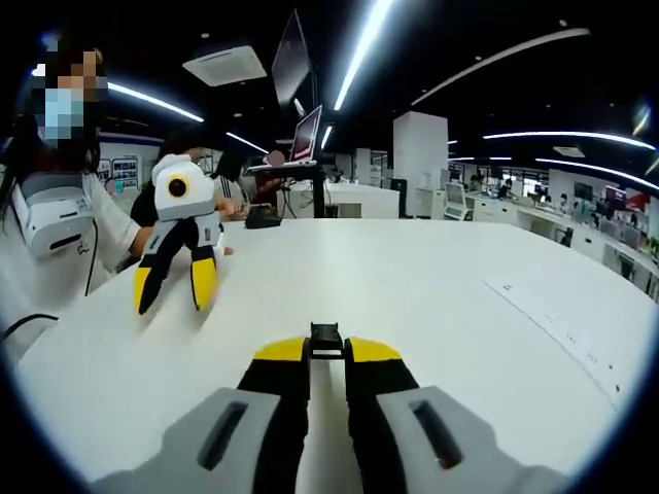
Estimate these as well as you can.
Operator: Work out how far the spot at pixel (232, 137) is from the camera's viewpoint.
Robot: about 5295 mm
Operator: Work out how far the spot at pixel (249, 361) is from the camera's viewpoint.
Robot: about 139 mm
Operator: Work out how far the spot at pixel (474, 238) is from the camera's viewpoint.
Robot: about 479 mm
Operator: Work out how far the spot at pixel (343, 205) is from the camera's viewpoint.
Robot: about 2092 mm
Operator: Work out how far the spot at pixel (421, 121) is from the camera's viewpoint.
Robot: about 4165 mm
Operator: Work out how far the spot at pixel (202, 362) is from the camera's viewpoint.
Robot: about 130 mm
